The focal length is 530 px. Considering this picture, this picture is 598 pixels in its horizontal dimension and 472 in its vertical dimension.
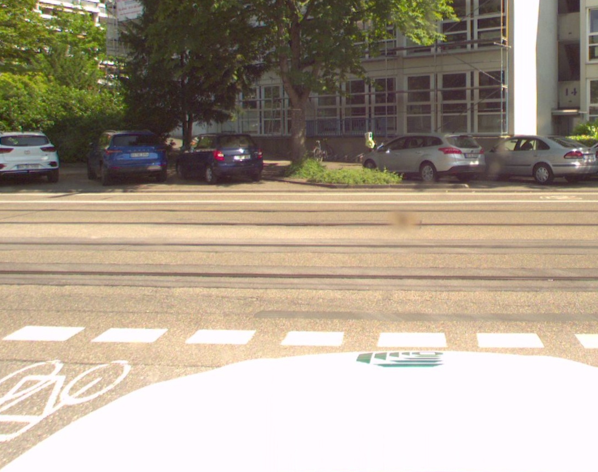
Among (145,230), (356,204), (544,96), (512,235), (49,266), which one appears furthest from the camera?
(544,96)

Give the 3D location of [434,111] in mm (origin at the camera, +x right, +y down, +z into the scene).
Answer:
(6224, -5538, 23119)

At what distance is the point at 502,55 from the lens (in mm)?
21096

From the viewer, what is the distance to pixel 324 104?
28598 millimetres

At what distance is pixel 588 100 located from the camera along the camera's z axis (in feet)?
82.8

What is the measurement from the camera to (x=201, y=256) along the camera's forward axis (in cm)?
682

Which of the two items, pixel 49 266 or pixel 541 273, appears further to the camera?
pixel 49 266

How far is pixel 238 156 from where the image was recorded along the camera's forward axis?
15.7 m

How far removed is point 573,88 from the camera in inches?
1034

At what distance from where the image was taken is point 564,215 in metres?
8.56

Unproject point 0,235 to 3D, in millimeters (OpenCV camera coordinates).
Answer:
(-4270, -81, 8856)

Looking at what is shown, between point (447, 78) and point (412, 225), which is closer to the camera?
point (412, 225)

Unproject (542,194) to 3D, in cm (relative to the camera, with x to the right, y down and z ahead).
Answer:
(591, -92, 1211)

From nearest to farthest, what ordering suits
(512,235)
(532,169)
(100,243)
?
(512,235)
(100,243)
(532,169)

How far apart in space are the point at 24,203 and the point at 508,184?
40.4 feet

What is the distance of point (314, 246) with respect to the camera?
7116 mm

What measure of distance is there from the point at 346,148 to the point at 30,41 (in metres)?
13.5

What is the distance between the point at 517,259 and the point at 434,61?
19633mm

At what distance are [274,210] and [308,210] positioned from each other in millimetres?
680

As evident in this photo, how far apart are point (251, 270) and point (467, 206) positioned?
5.79 m

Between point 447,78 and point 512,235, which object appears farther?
point 447,78

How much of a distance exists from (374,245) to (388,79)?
65.3ft

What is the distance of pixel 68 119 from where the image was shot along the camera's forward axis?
2388 cm
